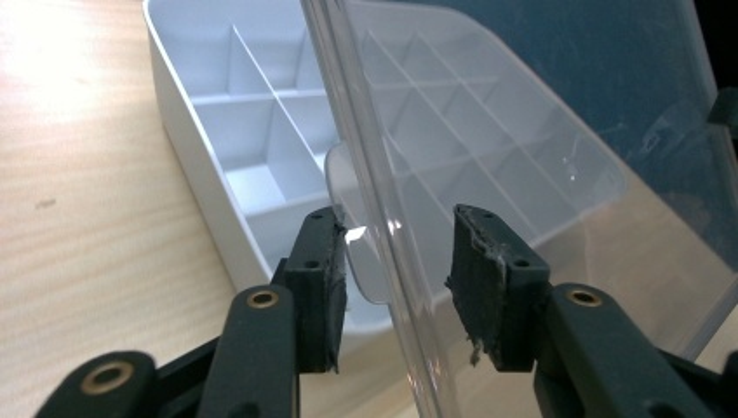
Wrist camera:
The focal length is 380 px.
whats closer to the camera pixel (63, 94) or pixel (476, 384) pixel (476, 384)
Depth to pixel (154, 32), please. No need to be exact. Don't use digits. twenty centimetres
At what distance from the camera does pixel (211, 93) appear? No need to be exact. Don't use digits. twenty-eight centimetres
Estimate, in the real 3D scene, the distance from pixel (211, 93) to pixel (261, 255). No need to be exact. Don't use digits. nineteen centimetres
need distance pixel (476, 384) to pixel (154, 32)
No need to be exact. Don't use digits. twenty-two centimetres
